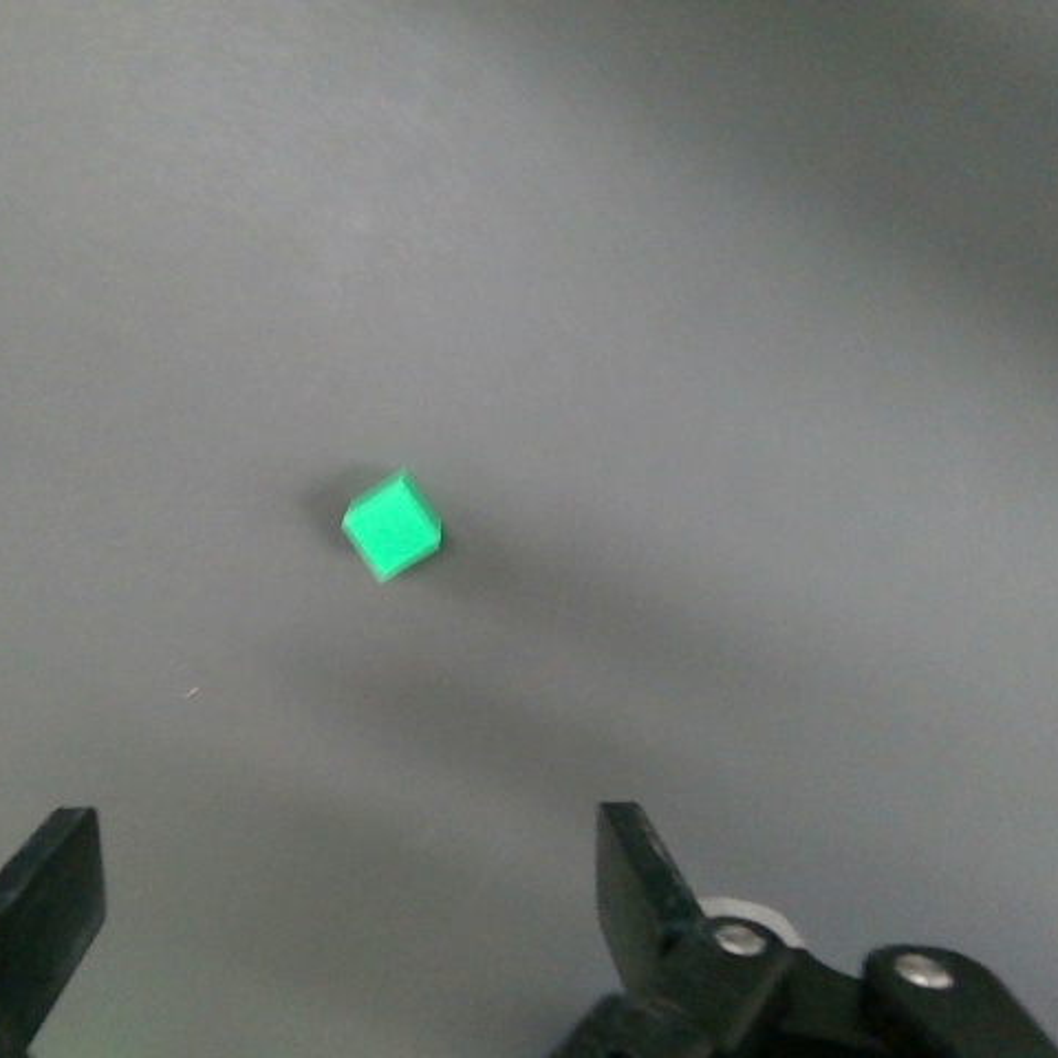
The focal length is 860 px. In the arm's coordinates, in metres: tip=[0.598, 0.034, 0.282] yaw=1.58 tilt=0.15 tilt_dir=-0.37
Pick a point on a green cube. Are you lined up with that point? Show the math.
Green cube: at (391, 523)
Spot straight below the gripper: (415, 538)
Offset right in the picture ≈ -0.012 m
Offset up in the picture ≈ 0.007 m
Picture right, in the arm's axes = (cos(yaw), sin(yaw)) = (cos(1.58), sin(1.58)) = (-0.009, 1.000)
Picture up, in the arm's axes = (-sin(yaw), cos(yaw)) = (-1.000, -0.009)
Move = offset right · picture right + offset up · picture up = -0.012 · (-0.009, 1.000) + 0.007 · (-1.000, -0.009) = (-0.007, -0.012) m
Goal = tip + move = (0.598, 0.034) + (-0.007, -0.012) = (0.591, 0.022) m
Distance to move = √((-0.007)² + (-0.012)²) = 0.014 m
Lined up (within 0.02 m)? 0.014 < 0.02, so yes
